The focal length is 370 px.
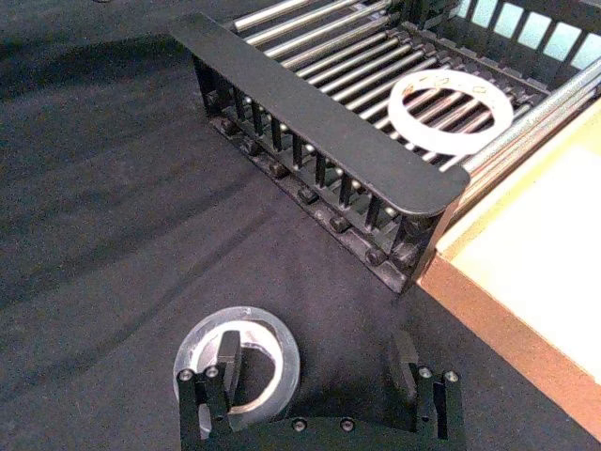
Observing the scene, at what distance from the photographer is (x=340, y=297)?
0.719 ft

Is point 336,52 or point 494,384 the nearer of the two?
point 494,384

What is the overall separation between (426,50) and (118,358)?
0.363 metres

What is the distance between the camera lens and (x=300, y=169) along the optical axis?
0.829 ft

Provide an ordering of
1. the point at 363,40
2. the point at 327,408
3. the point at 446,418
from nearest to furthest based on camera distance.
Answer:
1. the point at 446,418
2. the point at 327,408
3. the point at 363,40

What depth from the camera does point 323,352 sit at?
20.0 cm

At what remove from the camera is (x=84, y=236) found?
0.818 feet

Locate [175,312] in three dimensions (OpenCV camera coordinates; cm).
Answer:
(-7.4, 4.8, 21.5)

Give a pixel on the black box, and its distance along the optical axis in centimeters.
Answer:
(310,123), 17.9 centimeters

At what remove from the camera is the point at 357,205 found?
0.254 m

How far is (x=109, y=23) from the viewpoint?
43.3 centimetres

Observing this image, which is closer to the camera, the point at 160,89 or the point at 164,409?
the point at 164,409

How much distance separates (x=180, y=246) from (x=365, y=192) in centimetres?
13.2

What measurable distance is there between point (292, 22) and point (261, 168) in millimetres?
121

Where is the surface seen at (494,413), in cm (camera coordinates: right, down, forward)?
(9.4, 9.0, 18.0)

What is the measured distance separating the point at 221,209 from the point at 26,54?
1.068 ft

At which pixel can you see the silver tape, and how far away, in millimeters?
(280, 349), 180 millimeters

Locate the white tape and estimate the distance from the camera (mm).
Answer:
(404, 104), 307 mm

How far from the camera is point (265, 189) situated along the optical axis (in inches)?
10.68

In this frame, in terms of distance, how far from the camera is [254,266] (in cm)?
23.3

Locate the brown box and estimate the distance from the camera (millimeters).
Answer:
(535, 255), 232 millimeters
